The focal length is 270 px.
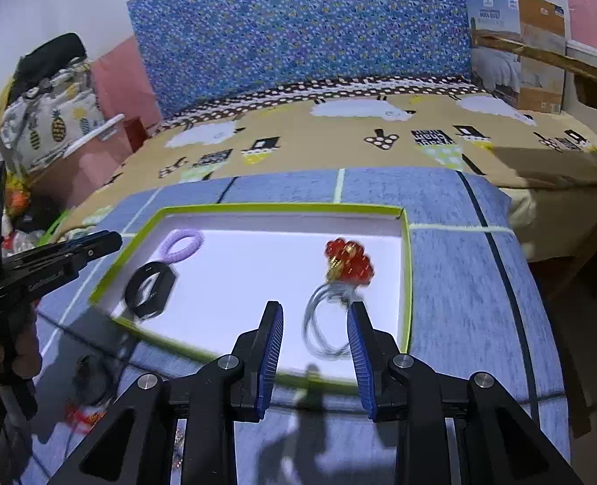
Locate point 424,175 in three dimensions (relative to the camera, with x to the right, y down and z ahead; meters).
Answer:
(0.155, -0.083, 0.304)

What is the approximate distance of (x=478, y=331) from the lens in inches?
6.03

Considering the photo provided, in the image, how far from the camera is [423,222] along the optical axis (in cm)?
24.5

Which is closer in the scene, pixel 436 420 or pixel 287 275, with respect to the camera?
pixel 436 420

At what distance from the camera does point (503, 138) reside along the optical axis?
0.515 metres

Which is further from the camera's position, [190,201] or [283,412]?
[190,201]

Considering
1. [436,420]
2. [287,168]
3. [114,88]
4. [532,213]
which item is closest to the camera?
[436,420]

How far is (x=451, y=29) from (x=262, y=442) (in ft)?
4.973

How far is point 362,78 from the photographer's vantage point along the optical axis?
1092 mm

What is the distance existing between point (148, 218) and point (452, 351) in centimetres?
40.9

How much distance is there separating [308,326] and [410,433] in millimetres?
141

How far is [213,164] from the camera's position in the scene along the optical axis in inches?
24.57

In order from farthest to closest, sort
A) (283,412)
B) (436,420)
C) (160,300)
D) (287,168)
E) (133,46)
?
(133,46) → (287,168) → (160,300) → (283,412) → (436,420)

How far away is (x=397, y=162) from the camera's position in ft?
1.574

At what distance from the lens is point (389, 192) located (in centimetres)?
28.9

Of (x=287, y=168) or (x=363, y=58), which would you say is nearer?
(x=287, y=168)

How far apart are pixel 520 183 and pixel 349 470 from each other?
505mm

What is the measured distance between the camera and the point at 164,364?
0.182 m

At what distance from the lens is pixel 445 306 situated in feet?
0.573

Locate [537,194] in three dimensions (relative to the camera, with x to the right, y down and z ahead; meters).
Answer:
(0.435, -0.089, 0.347)

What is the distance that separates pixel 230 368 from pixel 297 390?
99 millimetres

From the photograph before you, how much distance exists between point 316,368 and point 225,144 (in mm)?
708

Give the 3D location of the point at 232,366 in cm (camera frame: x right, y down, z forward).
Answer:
(-2.1, 3.8, 7.6)
